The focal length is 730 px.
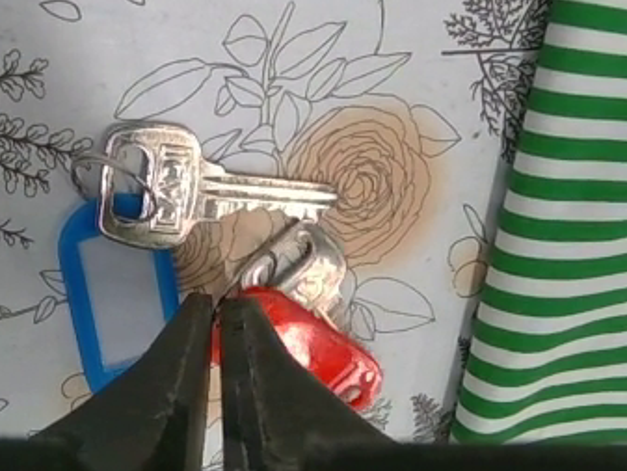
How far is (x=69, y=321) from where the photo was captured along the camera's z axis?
142mm

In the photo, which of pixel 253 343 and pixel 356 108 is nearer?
pixel 253 343

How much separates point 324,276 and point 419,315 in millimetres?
33

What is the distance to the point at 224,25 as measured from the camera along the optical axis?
136 mm

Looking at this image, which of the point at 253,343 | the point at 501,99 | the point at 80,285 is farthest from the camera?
the point at 501,99

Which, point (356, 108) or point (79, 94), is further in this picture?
point (356, 108)

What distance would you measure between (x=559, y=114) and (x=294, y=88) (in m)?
0.062

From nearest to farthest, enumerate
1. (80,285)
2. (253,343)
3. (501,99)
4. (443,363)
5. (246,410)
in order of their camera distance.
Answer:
(246,410) < (253,343) < (80,285) < (501,99) < (443,363)

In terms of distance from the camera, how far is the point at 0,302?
0.442ft

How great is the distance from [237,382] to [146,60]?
0.217 feet

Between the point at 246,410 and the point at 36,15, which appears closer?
the point at 246,410

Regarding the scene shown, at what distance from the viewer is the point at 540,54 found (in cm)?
16.8

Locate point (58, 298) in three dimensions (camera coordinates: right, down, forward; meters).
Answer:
(-0.051, 0.013, 0.140)

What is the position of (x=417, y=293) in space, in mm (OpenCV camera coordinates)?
(25, 14, 181)

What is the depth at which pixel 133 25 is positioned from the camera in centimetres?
12.8

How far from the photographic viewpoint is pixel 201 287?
15.4cm

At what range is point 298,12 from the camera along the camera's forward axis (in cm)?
14.2

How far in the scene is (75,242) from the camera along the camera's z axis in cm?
13.6

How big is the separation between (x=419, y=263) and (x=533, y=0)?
65 mm

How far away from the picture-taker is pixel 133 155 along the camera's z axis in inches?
5.34

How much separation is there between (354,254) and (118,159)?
0.060m

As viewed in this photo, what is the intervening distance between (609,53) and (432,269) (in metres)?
0.062

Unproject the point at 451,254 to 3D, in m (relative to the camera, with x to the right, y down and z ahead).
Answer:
(0.033, 0.004, 0.181)
